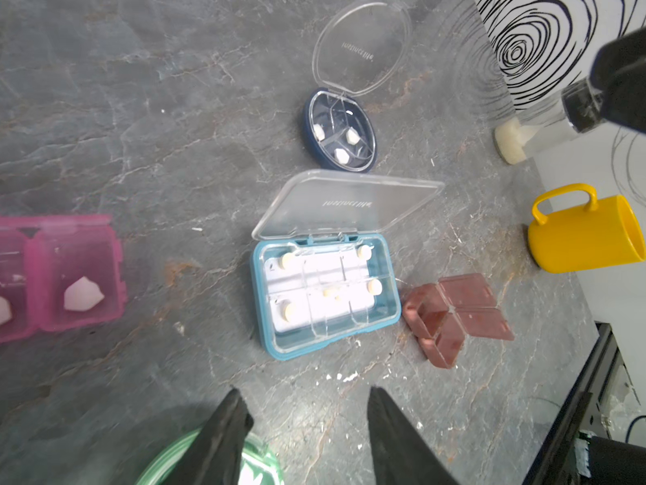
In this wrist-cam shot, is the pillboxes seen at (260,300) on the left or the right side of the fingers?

left

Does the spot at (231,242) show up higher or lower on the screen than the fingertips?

higher

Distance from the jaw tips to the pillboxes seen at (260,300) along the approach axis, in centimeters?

6.2

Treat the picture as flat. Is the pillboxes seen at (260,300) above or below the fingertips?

above

